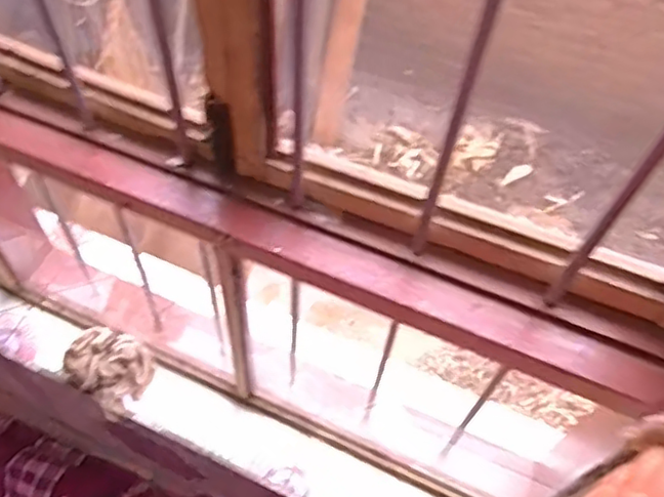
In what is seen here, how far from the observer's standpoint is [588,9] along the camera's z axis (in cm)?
260.7

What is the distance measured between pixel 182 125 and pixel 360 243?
198 millimetres

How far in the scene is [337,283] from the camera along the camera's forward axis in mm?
604

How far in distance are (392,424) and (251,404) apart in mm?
213

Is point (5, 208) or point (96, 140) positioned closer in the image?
point (96, 140)

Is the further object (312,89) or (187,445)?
(312,89)

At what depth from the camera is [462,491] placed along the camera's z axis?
3.108 feet

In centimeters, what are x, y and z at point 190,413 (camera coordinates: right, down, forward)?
(-22.0, 25.4, 98.2)

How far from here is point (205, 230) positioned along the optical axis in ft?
2.015

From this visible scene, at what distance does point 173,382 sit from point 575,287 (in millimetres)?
652

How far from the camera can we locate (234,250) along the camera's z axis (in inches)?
24.36

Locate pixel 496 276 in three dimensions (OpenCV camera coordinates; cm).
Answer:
(14.1, 2.5, 58.6)

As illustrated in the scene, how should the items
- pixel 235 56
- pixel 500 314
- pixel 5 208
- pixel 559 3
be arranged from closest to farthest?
pixel 235 56, pixel 500 314, pixel 5 208, pixel 559 3

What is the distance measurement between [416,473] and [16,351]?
0.659 m

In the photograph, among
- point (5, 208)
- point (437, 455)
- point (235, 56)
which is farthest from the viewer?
point (5, 208)

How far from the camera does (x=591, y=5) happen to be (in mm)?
2591

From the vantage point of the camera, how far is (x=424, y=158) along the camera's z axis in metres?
2.930

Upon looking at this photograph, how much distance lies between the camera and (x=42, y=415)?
131.2 centimetres

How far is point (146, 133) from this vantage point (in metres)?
0.655

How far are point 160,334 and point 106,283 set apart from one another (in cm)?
12.7

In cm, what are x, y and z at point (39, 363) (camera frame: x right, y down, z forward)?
(-47.6, 18.7, 101.3)

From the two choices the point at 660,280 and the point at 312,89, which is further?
the point at 312,89

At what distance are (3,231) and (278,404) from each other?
2.006 feet
